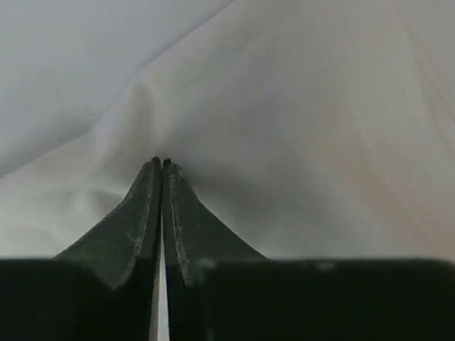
The sideways correction needed to align the end effector with the cloth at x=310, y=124 is 1.7 inches right.
The forward offset of the cloth from the gripper's fingertips along the tool axis is 0.2 inches.
